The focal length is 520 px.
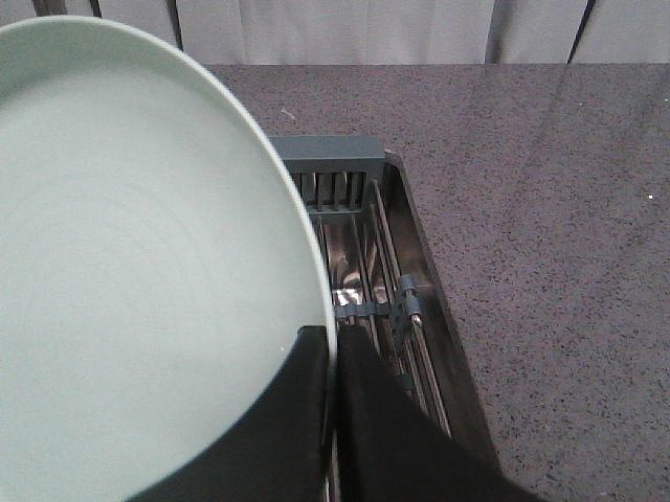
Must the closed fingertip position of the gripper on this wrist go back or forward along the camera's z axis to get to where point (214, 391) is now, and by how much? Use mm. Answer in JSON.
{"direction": "forward", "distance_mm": 19}

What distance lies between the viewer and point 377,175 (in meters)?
0.502

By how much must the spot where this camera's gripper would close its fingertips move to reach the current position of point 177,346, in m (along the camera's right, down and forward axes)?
(-0.044, 0.000, 0.023)

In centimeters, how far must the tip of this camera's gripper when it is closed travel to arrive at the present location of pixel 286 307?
2.1

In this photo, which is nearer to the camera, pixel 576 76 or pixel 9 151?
pixel 9 151

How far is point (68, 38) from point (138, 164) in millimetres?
37

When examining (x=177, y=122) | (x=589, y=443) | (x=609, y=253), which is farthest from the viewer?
(x=609, y=253)

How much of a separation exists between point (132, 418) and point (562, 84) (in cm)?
60.8

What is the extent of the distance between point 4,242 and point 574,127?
530 mm

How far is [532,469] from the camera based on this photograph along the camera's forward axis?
0.951ft

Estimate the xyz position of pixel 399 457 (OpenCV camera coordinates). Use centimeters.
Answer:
(0.8, 2.9, 6.8)

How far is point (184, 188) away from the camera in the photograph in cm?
14.2

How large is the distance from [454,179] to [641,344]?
0.200 m

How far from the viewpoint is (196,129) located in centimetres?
13.8

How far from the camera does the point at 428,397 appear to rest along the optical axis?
346 mm

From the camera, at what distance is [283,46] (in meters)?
0.611

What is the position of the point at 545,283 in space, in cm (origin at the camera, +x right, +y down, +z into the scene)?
(15.6, 3.5, 38.7)

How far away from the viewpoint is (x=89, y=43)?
0.450 ft

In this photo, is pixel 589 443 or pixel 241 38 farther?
pixel 241 38

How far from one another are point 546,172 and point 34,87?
439mm

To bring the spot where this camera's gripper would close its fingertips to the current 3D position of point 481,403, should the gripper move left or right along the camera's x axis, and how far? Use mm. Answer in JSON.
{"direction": "right", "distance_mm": 88}

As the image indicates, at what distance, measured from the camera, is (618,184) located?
0.474 metres

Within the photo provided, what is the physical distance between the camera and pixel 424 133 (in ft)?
1.724

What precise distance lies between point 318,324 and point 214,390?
38 millimetres

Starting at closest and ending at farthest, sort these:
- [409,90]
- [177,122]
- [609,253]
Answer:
[177,122] → [609,253] → [409,90]

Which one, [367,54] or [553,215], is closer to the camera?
[553,215]

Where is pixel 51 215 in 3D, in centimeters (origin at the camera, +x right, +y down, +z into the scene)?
(-8.4, -0.6, 15.4)
